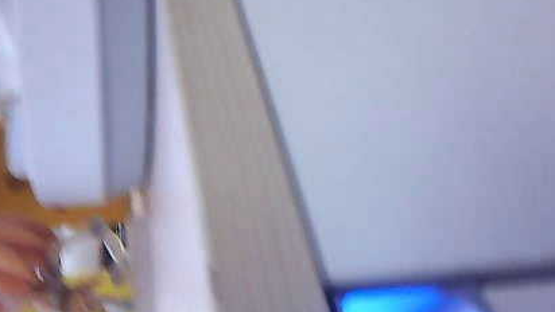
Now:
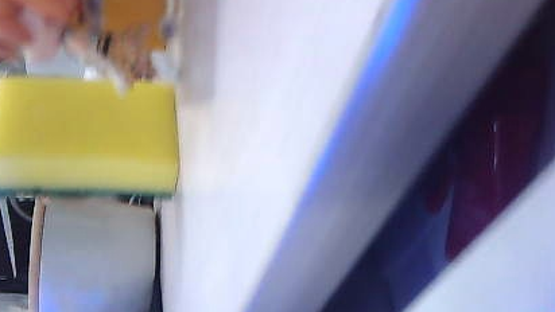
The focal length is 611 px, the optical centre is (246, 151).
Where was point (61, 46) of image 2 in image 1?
[26, 306]
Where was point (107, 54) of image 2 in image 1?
[64, 311]
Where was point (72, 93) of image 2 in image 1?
hidden
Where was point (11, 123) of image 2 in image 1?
out of view
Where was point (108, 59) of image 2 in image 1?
out of view
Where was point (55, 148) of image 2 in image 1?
out of view
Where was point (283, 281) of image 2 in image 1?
out of view
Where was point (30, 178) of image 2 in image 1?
out of view
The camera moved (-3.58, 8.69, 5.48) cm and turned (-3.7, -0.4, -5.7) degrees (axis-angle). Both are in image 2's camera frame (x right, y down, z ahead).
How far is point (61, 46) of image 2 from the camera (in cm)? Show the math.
In image 1: (26, 306)
Lens distortion: small
With the camera's turn undone = (26, 306) rotated by (3.7, 0.4, 5.7) degrees = (21, 242)
Shift in y = 242 - 46 = 196 px
Pixels from centre = 242 - 151 = 91 px
Depth = (focal length × move down - pixels from centre × move ahead) / shift = (611 × 8.69 - 91 × 5.48) / 196 = (5309.59 - 498.68) / 196 = 4810.91 / 196 = 24.5 cm
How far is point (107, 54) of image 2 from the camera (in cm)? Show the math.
In image 1: (64, 311)
Lens distortion: small
With the camera's turn undone = (64, 311) rotated by (3.7, 0.4, 5.7) degrees = (58, 251)
Shift in y = 251 - 54 = 197 px
Pixels from centre = 251 - 151 = 100 px
Depth = (focal length × move down - pixels from centre × move ahead) / shift = (611 × 8.69 - 100 × 5.48) / 197 = (5309.59 - 548) / 197 = 4761.59 / 197 = 24.2 cm
